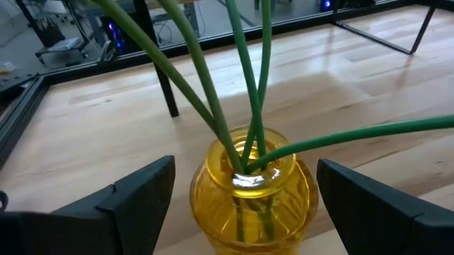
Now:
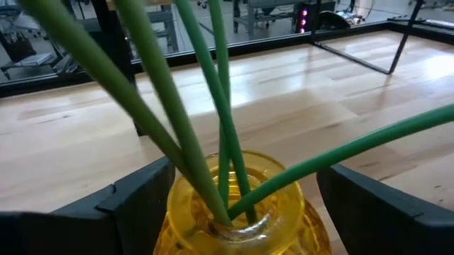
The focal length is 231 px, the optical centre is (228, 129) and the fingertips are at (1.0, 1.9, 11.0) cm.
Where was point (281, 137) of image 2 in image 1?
[296, 118]
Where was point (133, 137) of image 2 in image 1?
[167, 117]
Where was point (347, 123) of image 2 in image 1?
[361, 104]
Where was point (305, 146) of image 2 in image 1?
[318, 125]
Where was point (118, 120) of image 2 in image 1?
[153, 103]
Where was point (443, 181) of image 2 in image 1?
[445, 157]
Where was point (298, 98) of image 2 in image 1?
[315, 80]
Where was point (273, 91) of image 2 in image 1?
[292, 74]
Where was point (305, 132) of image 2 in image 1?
[319, 112]
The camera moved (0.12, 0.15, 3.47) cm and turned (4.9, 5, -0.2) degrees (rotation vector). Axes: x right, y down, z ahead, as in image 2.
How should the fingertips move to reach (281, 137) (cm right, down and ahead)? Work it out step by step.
In image 1: (296, 118)
Lens distortion: small
Without the rotation = (296, 118) rotated by (-4.9, -5, 0.2) degrees = (275, 138)
Parallax in x = 275 - 281 = -6 px, too small to triangulate
Estimated depth: about 25.8 cm
Right of the camera = (x - centre x) * depth / focal length = (281 - 228) * 25.8 / 231 = 5.9 cm
Down from the camera = (y - centre y) * depth / focal length = (137 - 129) * 25.8 / 231 = 0.9 cm
Offset = (right, down, depth) - fingertips = (5.9, 0.9, 25.8) - (1.0, 1.9, 11.0) = (4.9, -1.0, 14.8) cm
Between the fingers? no
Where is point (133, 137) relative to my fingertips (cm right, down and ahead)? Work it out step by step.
In image 1: (167, 117)
Lens distortion: small
Without the rotation = (167, 117) rotated by (-4.9, -5, 0.2) degrees = (145, 136)
Parallax in x = 145 - 133 = 12 px
Pixels from centre = 145 - 228 = -83 px
Depth = (focal length * move right - pixels from centre * move ahead) / parallax = (231 * 0.12 - (-83) * 3.47) / 12 = (27.72 - (-288.01)) / 12 = 315.73 / 12 = 26.3 cm
Right of the camera = (x - centre x) * depth / focal length = (133 - 228) * 26.3 / 231 = -10.8 cm
Down from the camera = (y - centre y) * depth / focal length = (137 - 129) * 26.3 / 231 = 0.9 cm
Offset = (right, down, depth) - fingertips = (-10.8, 0.9, 26.3) - (1.0, 1.9, 11.0) = (-11.8, -1.0, 15.3) cm
Between the fingers? no
